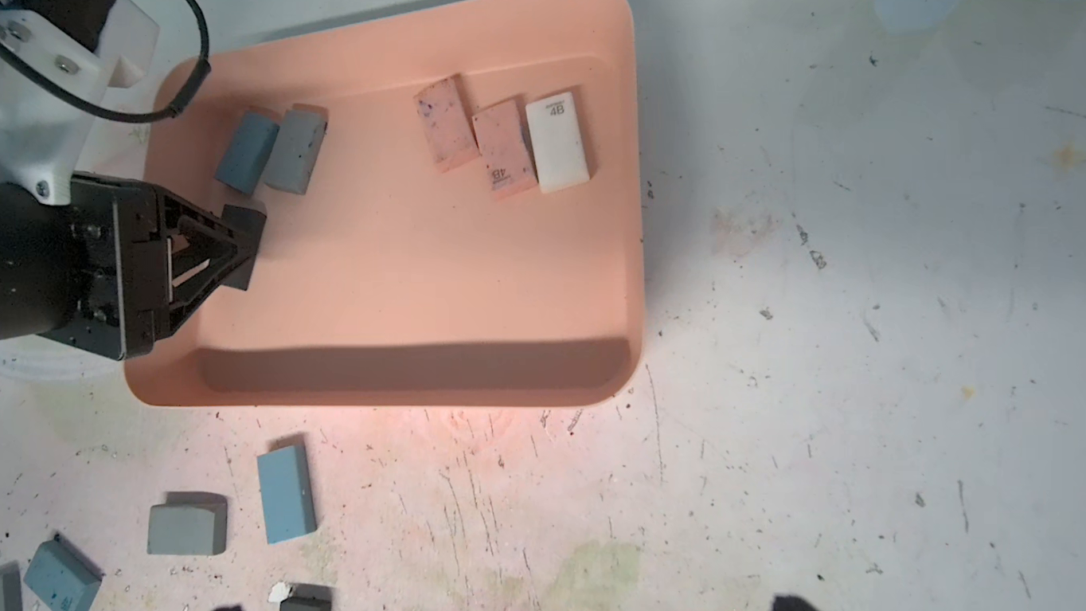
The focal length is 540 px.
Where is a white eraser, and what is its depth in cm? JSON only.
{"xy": [560, 142], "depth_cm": 28.1}
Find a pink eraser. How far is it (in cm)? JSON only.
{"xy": [504, 149], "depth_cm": 29.0}
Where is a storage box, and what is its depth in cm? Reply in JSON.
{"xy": [632, 222], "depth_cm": 26.0}
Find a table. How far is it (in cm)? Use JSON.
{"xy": [882, 402], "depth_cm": 23.2}
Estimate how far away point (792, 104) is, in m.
0.263
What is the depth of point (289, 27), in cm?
35.7
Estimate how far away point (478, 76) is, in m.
0.310
